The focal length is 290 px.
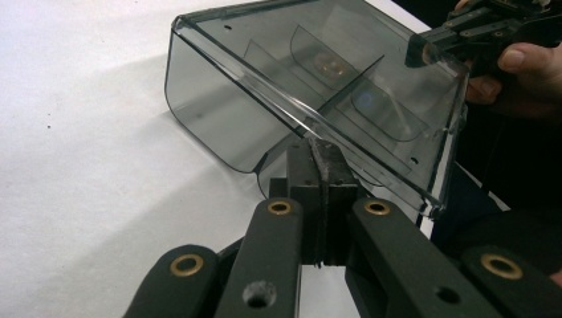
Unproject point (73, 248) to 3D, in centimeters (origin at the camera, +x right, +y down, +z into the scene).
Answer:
(-7.0, 3.0, 9.6)

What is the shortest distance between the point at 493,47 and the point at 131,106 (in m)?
0.275

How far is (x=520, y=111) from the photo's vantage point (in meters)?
0.300

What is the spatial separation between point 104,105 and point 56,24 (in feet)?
0.205

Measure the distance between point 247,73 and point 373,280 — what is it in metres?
0.085

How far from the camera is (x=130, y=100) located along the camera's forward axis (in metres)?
0.143

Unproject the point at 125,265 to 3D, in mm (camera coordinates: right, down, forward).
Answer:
(-54, 37, 99)

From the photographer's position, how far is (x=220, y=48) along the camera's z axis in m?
0.116

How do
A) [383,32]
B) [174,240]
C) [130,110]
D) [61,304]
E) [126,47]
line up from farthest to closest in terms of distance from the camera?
[383,32]
[126,47]
[130,110]
[174,240]
[61,304]

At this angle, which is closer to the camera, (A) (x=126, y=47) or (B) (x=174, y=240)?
(B) (x=174, y=240)

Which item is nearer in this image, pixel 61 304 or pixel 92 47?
pixel 61 304

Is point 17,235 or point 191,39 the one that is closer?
point 17,235

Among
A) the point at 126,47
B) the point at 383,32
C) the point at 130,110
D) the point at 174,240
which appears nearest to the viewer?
the point at 174,240

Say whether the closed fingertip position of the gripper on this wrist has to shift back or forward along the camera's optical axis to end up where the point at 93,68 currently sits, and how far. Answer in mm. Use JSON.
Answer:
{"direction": "forward", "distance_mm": 32}

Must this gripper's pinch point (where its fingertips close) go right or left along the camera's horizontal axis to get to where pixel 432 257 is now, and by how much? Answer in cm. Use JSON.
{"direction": "right", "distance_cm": 2.1}

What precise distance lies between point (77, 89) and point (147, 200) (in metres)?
0.067

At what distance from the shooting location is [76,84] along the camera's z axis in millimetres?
136

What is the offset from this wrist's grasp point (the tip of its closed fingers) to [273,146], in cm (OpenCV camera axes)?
(-1.3, -1.3, 0.4)

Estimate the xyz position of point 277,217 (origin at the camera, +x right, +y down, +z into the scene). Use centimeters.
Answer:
(-0.1, 1.5, 7.2)

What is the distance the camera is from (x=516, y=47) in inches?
8.84

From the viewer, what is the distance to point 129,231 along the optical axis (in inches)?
4.18

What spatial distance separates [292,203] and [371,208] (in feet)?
0.071

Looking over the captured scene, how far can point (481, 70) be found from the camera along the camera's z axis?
269 mm

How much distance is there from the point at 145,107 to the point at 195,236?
0.072 meters

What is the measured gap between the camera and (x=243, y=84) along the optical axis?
112 mm

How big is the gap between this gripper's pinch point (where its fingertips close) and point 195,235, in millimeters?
50

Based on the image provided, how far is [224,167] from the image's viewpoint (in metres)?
0.142
